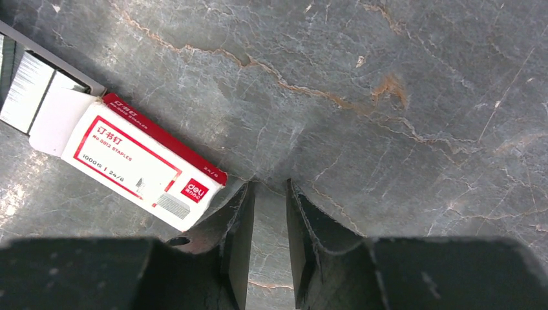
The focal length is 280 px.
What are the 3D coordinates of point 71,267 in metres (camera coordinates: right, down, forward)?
(-0.023, 0.013, 0.032)

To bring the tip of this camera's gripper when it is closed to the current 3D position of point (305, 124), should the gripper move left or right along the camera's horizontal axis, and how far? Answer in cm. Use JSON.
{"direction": "right", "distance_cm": 1.8}

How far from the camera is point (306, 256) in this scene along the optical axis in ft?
0.22

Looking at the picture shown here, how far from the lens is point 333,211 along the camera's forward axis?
160 mm

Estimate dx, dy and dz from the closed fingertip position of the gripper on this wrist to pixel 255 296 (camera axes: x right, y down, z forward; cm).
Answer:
(-1.0, 7.7, 3.6)

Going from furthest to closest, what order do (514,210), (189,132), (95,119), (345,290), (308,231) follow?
(514,210) → (189,132) → (95,119) → (308,231) → (345,290)

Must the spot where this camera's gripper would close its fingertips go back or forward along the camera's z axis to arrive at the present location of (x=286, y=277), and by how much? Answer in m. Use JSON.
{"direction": "forward", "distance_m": 0.030}

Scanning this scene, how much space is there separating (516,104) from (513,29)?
36mm

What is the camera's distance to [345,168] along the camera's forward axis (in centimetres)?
14.9

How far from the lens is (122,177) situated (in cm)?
13.0

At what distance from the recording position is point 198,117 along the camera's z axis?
137mm

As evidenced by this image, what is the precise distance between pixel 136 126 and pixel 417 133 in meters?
0.14

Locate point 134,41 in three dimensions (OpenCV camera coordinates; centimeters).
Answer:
(-6.1, -5.1, 12.3)

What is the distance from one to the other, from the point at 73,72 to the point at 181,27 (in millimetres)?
51

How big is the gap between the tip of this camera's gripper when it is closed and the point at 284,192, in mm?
10

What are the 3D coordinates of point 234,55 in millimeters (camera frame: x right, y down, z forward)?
(-17, -45, 126)

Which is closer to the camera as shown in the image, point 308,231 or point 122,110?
point 308,231

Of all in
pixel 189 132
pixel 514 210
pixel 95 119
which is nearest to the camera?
pixel 95 119

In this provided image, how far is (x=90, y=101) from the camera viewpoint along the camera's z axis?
11.7cm

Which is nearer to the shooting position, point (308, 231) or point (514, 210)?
point (308, 231)

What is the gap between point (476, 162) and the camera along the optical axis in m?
0.15

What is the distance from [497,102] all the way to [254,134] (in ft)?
0.40

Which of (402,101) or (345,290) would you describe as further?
(402,101)

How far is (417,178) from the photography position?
152 millimetres

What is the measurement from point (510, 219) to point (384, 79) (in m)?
0.12

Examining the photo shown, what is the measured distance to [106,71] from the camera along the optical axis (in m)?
0.13

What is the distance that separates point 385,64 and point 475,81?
4.5cm
